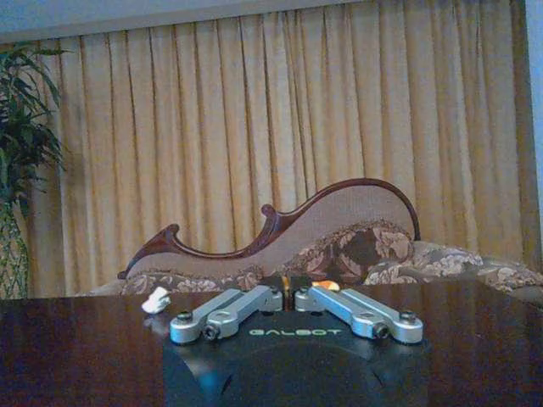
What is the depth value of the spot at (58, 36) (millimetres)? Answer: 2449 millimetres
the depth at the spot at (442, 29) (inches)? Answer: 90.6 inches
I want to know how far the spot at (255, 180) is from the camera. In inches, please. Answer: 94.2 inches
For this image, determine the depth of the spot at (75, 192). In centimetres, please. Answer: 253.1 centimetres
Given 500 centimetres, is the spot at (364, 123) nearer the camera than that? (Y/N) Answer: Y
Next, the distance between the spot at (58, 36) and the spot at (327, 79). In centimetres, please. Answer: 201.0 centimetres
